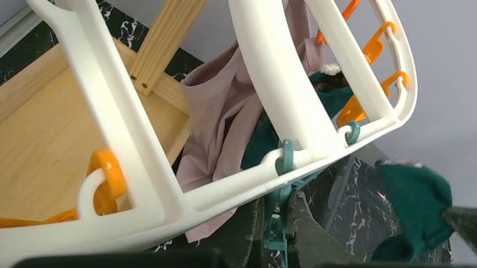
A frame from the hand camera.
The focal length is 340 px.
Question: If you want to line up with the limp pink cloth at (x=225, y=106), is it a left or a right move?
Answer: Left.

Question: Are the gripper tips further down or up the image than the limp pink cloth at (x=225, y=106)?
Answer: Down.

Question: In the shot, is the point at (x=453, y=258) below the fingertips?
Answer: Yes.

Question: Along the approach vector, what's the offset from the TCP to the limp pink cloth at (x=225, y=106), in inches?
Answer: Approx. 11.2 in.

